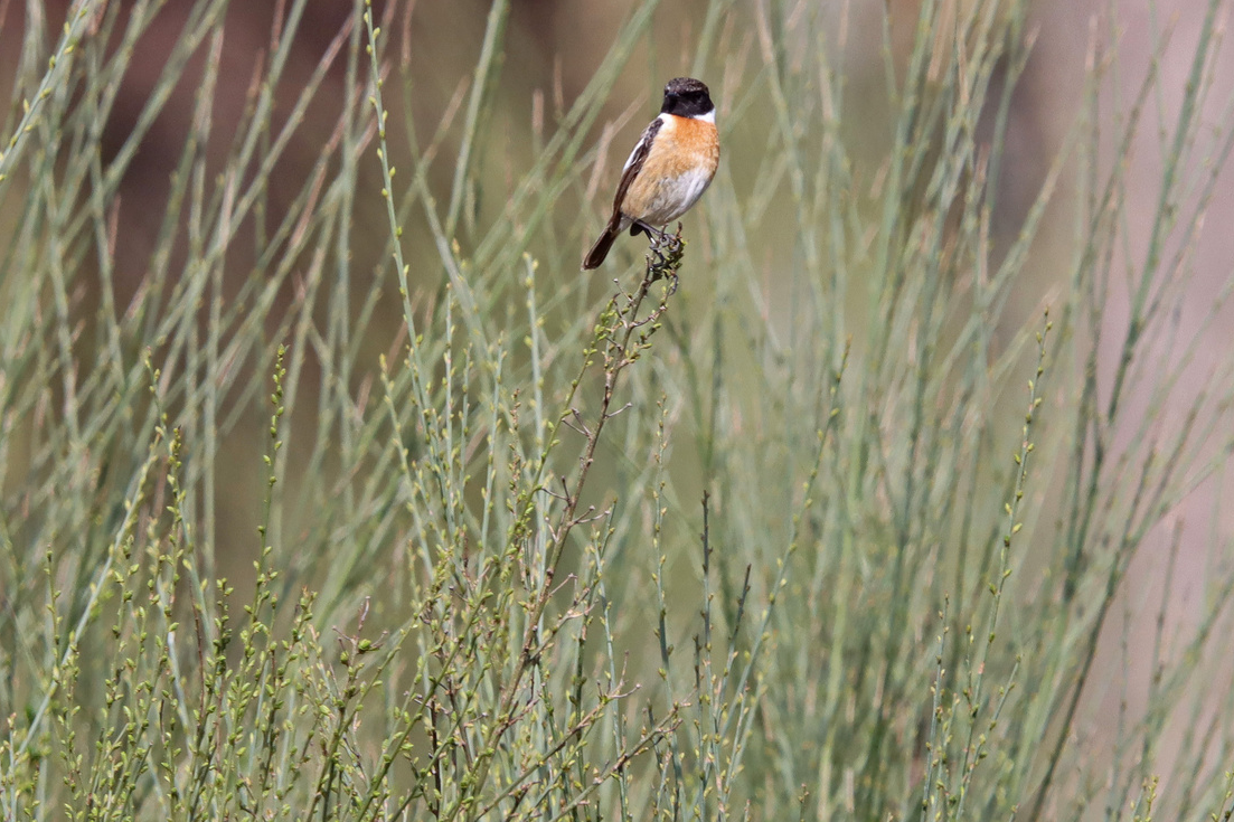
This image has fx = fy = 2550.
Q1. Can you tell if the bird located at x=665, y=167 is more than 3 m away from the camera? Return a boolean.
A1. False

Q2. Can you tell if pixel x=851, y=617 is more than 1 m away from the camera? Return a boolean.
A2. True

Q3. Can you tell if pixel x=22, y=355 is more than 3 m away from the camera? Return a boolean.
A3. False

Q4. Distance, the bird located at x=665, y=167 to pixel x=851, y=617? In metres, please.
A4. 0.43

